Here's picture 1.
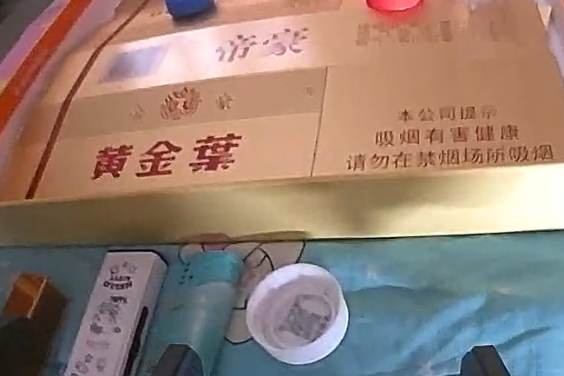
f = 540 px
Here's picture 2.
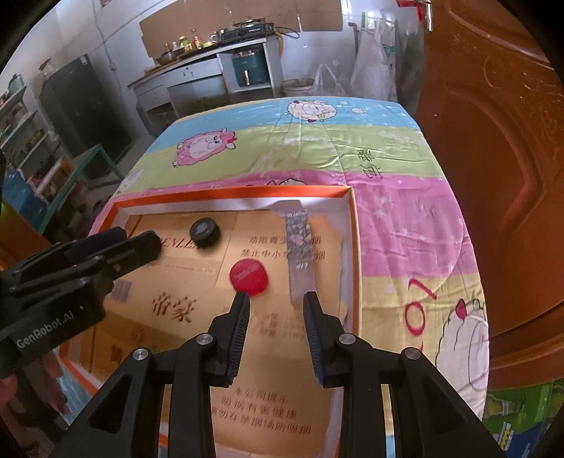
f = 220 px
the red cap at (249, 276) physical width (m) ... 0.03
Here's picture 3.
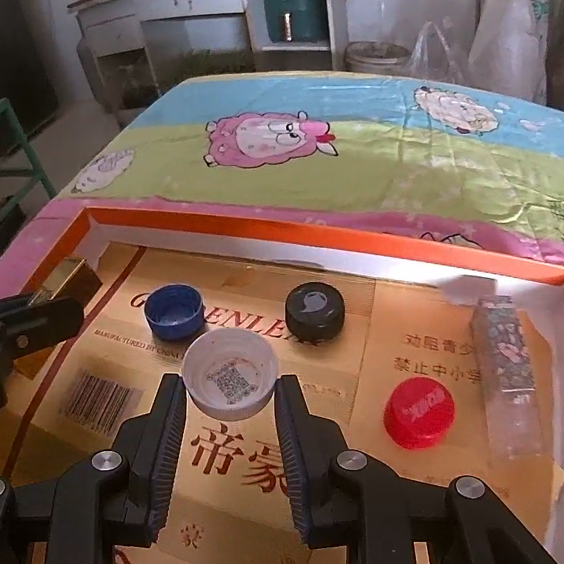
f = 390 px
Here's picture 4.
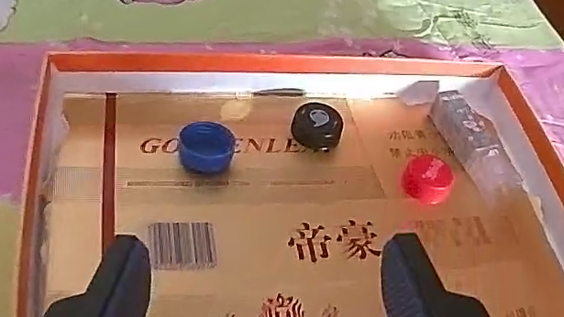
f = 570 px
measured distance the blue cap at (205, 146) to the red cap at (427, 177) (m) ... 0.12
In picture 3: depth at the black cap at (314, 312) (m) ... 0.18
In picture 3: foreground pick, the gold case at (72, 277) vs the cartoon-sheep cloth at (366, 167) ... gold case
